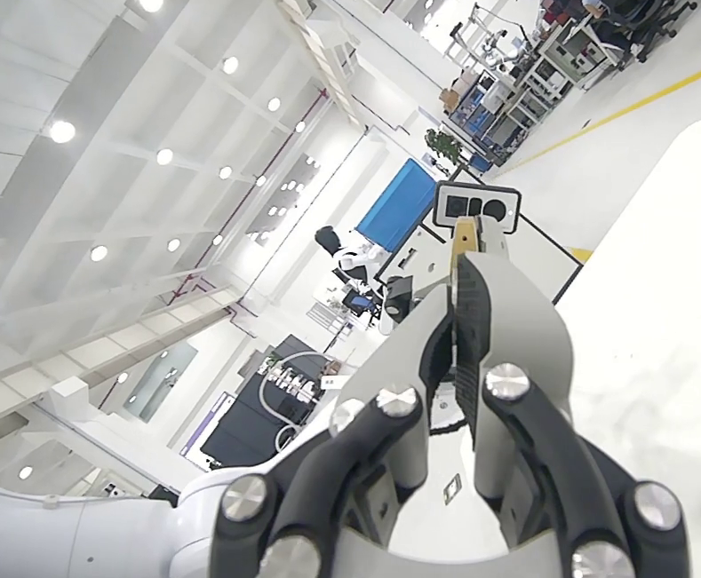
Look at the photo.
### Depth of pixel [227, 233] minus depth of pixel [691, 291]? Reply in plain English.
743.8 cm, approximately.

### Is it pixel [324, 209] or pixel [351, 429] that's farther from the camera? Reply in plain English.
Pixel [324, 209] is the farther one.

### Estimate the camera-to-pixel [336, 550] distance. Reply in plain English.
Looks like 7.4 cm.

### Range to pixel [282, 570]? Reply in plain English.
Roughly 6.9 cm from the viewpoint.

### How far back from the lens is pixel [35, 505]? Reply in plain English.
52.9 cm from the camera.

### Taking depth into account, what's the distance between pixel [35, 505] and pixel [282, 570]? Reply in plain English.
Roughly 61.4 cm in a straight line.

